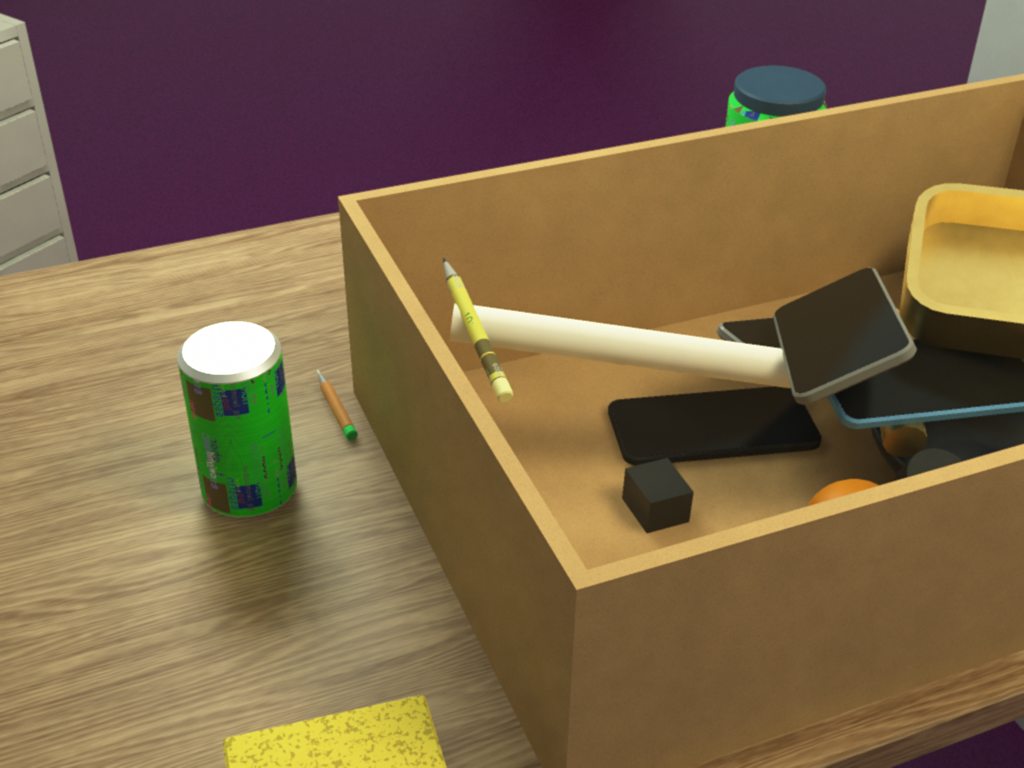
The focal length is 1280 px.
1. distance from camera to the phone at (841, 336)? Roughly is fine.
81 cm
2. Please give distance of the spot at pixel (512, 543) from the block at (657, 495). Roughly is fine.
20 cm
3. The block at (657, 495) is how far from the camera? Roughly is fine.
85 cm
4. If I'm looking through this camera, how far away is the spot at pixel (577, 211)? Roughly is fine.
96 cm
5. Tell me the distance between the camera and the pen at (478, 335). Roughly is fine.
81 cm
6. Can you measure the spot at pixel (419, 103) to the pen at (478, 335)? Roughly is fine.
236 cm
